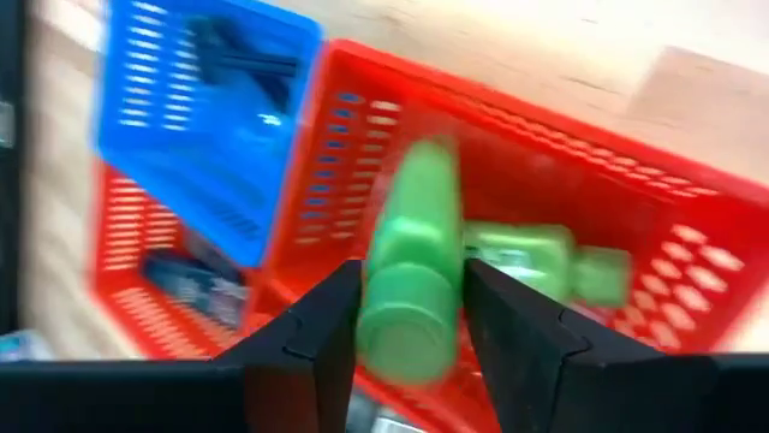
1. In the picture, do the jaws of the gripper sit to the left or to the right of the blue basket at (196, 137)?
Right
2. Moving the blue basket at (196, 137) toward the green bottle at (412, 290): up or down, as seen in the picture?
Down
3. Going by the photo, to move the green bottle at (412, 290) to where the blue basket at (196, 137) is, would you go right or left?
Left
